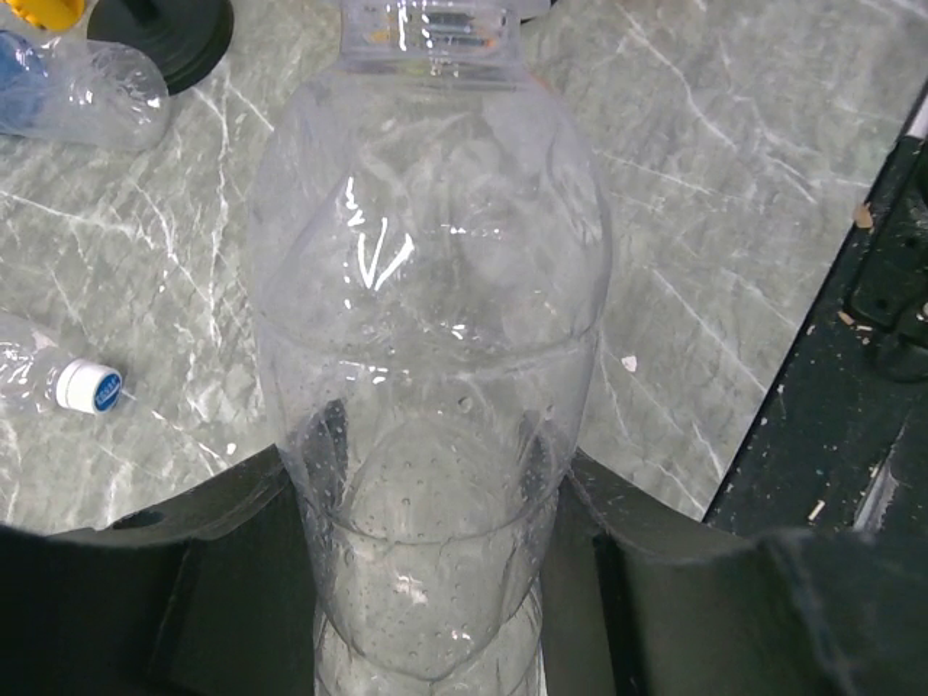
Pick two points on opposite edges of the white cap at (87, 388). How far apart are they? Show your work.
True size ≈ 2.9 cm
Edges: (81, 411), (95, 363)
Size in pixels = √((95 − 81)² + (411 − 363)²) = 50 px
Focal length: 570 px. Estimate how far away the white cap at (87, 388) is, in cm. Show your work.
Distance = focal length × true size ÷ size in pixels = 570 × 2.9 ÷ 50 = 33.1 cm
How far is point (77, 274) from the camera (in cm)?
38.8
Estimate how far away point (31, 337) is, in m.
0.38
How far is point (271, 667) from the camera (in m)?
0.09
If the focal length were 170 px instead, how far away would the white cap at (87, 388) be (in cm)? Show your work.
Distance = focal length × true size ÷ size in pixels = 170 × 2.9 ÷ 50 = 9.9 cm
